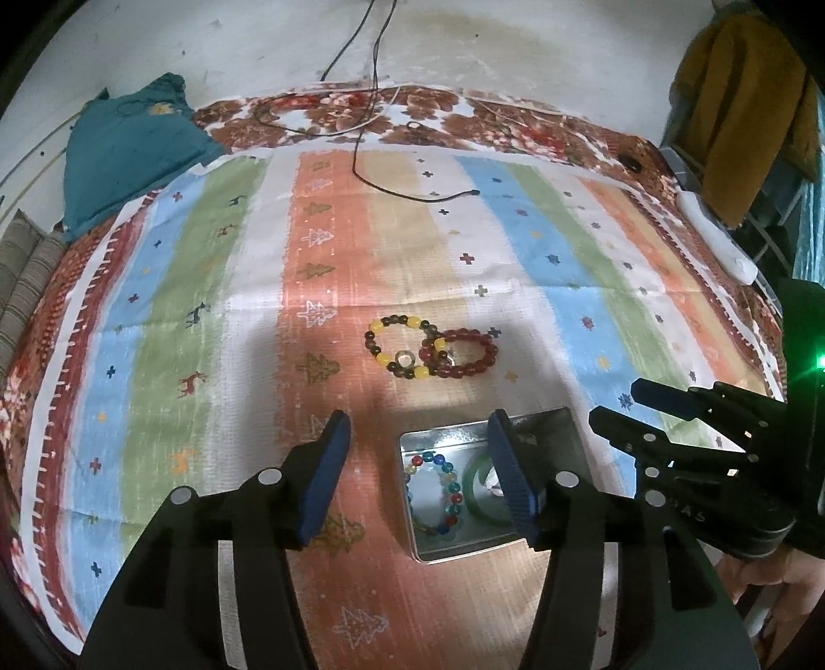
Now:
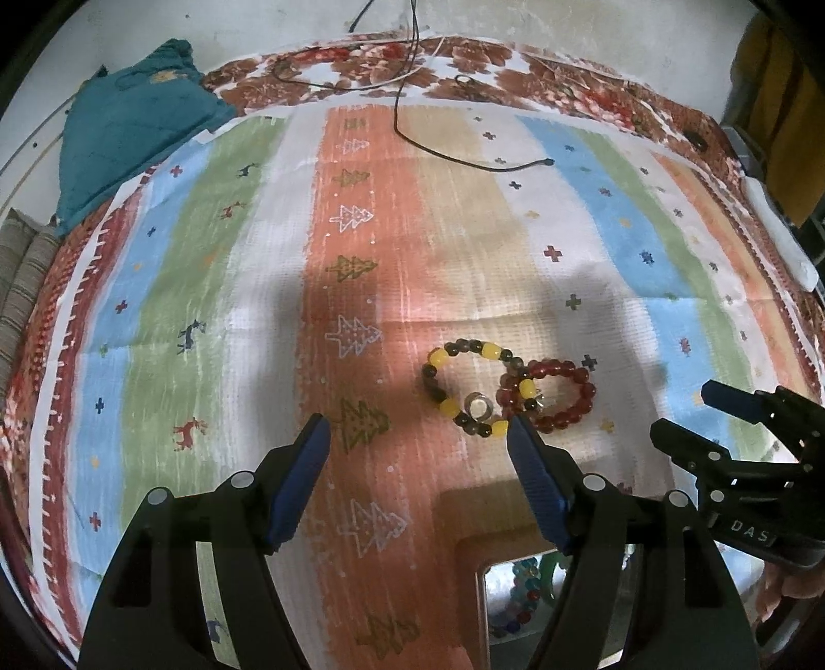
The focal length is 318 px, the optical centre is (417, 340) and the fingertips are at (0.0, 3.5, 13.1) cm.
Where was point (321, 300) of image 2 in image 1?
[295, 291]
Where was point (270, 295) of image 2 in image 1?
[258, 287]
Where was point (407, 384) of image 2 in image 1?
[353, 344]
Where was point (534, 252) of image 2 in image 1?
[452, 258]
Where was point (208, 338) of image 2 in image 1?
[211, 316]
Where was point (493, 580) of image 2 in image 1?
[419, 480]
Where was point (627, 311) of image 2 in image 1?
[527, 295]
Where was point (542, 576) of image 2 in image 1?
[463, 484]
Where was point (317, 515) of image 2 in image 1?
[286, 427]
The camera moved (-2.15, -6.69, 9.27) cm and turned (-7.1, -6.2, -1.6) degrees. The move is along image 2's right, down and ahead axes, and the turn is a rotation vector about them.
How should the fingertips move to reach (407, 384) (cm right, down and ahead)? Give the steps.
Match in image 1: (353, 344)
Lens distortion: small
Corrected for the turn = (353, 344) rotated by (7.1, 6.2, 1.6) degrees = (388, 303)
Disparity in y = 303 − 384 = -81 px
Pixels from centre = 303 − 340 = -37 px
Depth = (focal length × move down − pixels from centre × move ahead) ÷ disparity = (318 × (-6.69) − (-37) × 9.27) ÷ (-81) = (-2127.42 − (-342.99)) ÷ (-81) = -1784.43 ÷ (-81) = 22.0 cm
Right of the camera = (x − centre x) × depth ÷ focal length = (407 − 417) × 22.0 ÷ 318 = -0.7 cm
Down from the camera = (y − centre y) × depth ÷ focal length = (384 − 340) × 22.0 ÷ 318 = 3.0 cm
From the fingertips = (right, down, depth) − fingertips = (-0.7, 3.0, 22.0) − (0.0, 3.5, 13.1) = (-0.7, -0.5, 8.9) cm
Would closing now pinch that exact spot? no
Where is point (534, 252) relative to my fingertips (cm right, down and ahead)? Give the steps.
Match in image 1: (452, 258)
Lens distortion: too large to triangulate
Estimated depth ≈ 28.1 cm
Right of the camera ≈ 11.2 cm
Down from the camera ≈ -8.4 cm
From the fingertips = (right, down, depth) − fingertips = (11.2, -8.4, 28.1) − (0.0, 3.5, 13.1) = (11.2, -11.9, 15.0) cm
Would closing now pinch that exact spot? no
